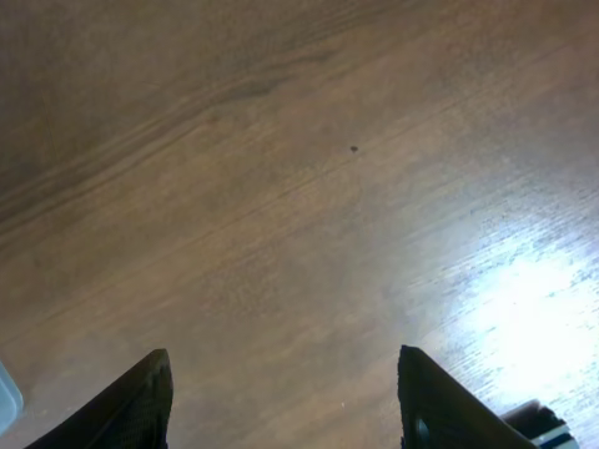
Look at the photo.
Is the spot at 199,175 nearer the camera than the spot at 105,422, or is it the reverse? -> the spot at 105,422
From the viewpoint of this shot, is the spot at 222,46 under 600 millimetres away? True or false? -> true
i need the depth for the spot at 18,428 -> 311 millimetres
Distance from the spot at 587,232 to the spot at 220,412? -> 312 millimetres
If I'm looking through this camera, how far away is the spot at 45,339? -> 307 millimetres
